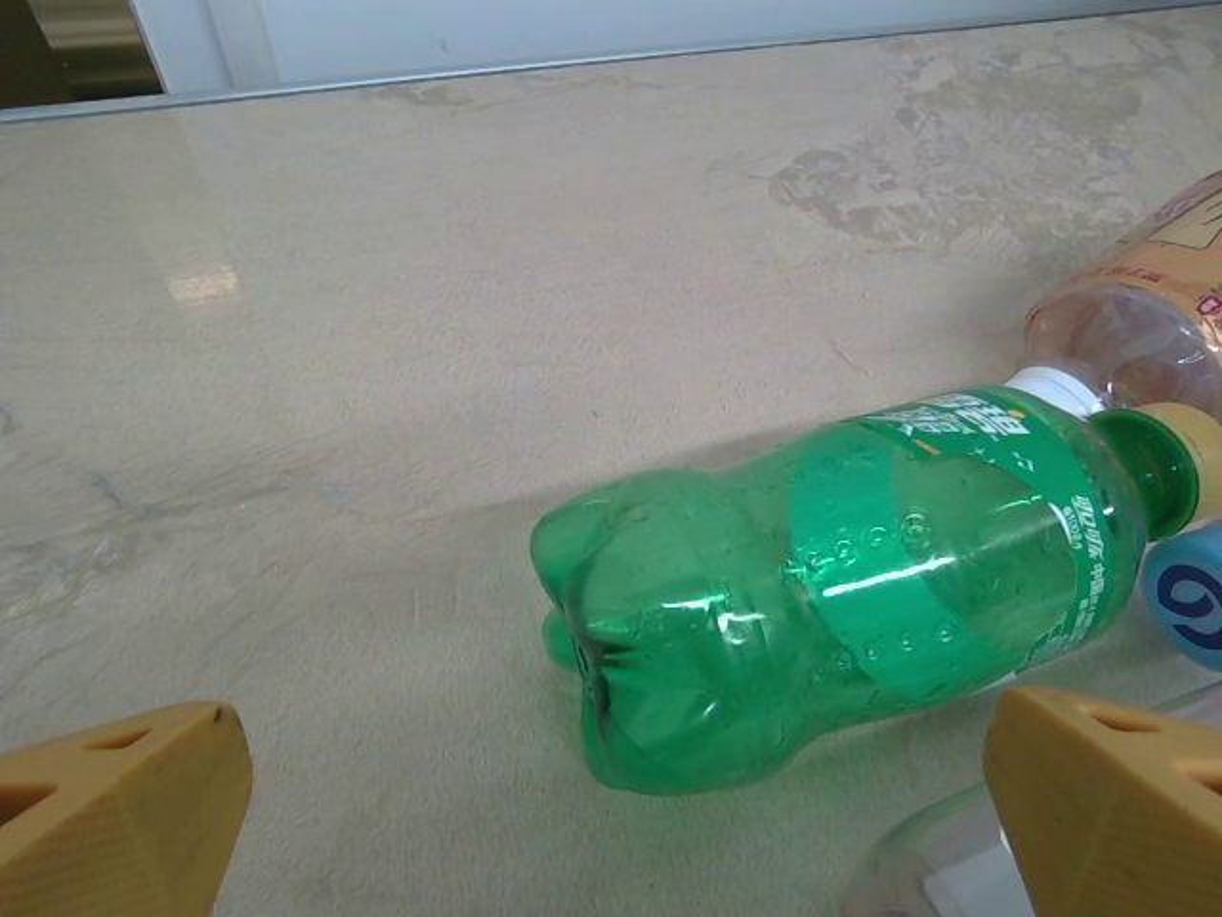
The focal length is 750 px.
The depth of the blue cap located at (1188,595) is 167 mm.
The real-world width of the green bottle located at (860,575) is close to 56 mm.
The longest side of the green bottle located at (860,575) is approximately 146 mm.
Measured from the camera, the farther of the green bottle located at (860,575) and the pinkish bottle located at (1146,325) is the pinkish bottle.
